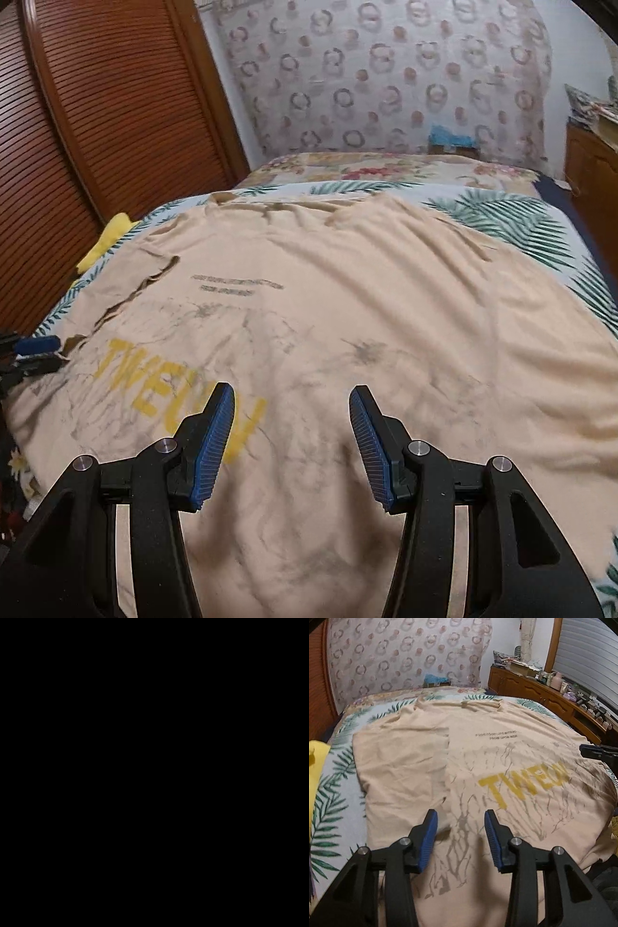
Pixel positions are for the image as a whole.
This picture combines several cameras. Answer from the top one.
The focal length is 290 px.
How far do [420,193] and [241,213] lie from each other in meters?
0.23

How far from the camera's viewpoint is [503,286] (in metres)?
0.19

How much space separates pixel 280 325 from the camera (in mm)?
208

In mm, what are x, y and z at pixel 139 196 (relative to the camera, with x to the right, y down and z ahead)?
(-618, -421, 892)

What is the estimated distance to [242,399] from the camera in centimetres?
17.1

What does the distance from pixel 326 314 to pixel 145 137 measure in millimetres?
1112

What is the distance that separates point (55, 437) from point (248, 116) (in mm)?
2456

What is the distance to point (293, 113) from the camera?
1844mm

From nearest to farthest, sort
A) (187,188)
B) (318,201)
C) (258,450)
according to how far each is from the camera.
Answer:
(258,450) → (318,201) → (187,188)

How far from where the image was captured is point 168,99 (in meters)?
0.89

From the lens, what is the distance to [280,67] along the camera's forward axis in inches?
62.11

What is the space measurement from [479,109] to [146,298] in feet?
6.97

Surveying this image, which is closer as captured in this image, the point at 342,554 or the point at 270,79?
the point at 342,554

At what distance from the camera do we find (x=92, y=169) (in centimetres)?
68.4

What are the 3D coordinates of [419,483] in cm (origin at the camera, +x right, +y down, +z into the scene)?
(3.0, 4.6, 6.4)

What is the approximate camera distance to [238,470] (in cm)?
13.7

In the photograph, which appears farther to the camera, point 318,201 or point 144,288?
point 318,201
